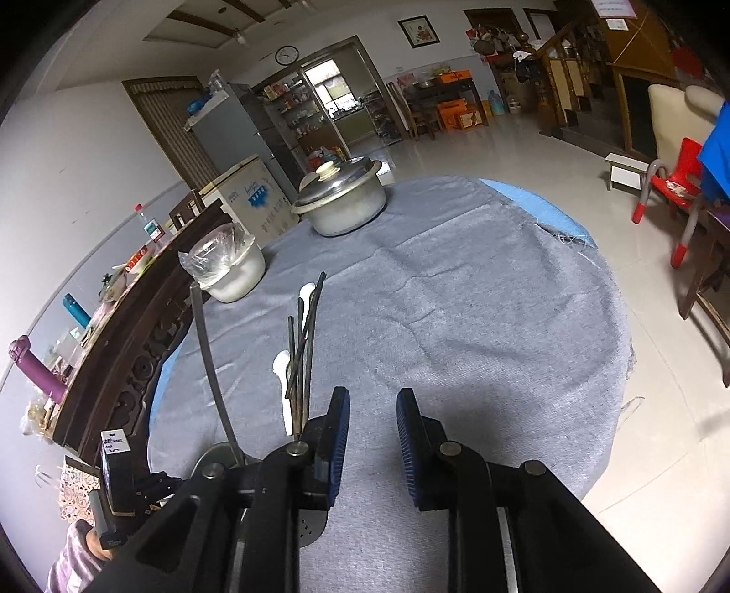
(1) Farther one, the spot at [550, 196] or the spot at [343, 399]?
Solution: Looking at the spot at [550, 196] and the spot at [343, 399], the one further back is the spot at [550, 196].
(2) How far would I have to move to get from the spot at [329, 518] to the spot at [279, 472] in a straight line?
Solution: The straight-line distance between the spot at [329, 518] and the spot at [279, 472] is 20cm.
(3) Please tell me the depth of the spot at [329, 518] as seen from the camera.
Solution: The spot at [329, 518] has a depth from the camera of 21cm.
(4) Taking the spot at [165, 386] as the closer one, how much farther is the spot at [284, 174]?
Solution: Subtracting the depth of the spot at [165, 386] from that of the spot at [284, 174] gives 208cm.
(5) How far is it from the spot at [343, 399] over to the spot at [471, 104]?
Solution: Between the spot at [343, 399] and the spot at [471, 104], the distance is 453cm.
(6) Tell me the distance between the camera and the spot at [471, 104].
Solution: The z-distance from the camera to the spot at [471, 104] is 297cm.
